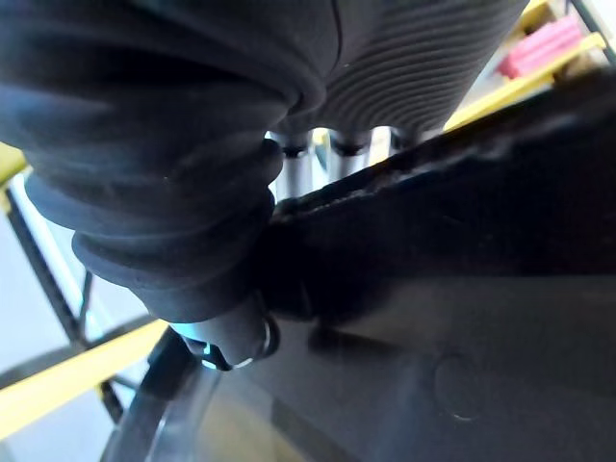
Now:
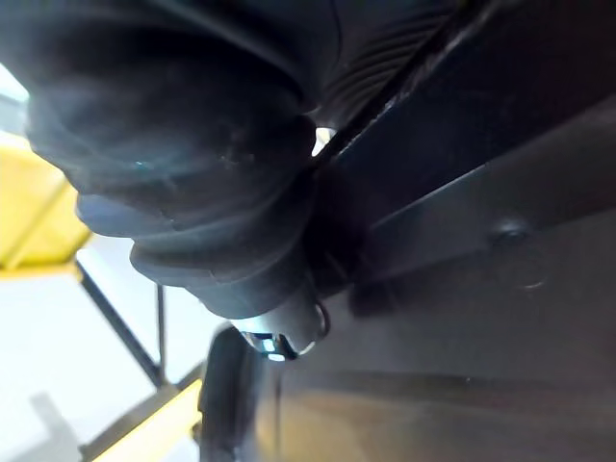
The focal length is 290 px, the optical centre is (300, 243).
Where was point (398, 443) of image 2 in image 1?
out of view
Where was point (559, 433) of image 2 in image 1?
out of view
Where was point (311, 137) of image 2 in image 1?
on the gripper
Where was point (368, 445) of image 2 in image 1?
out of view
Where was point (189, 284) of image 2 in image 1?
on the gripper
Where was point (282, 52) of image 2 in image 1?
on the gripper
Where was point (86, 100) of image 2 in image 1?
on the gripper
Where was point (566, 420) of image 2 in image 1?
out of view
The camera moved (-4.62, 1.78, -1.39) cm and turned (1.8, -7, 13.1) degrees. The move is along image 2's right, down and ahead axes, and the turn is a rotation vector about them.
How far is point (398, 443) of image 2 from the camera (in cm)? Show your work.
Same point in image 1: out of view, so can't triangulate
Depth by eye ≈ 9.5 cm
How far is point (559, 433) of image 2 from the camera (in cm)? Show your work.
Same point in image 1: out of view, so can't triangulate
Depth by eye ≈ 6.1 cm
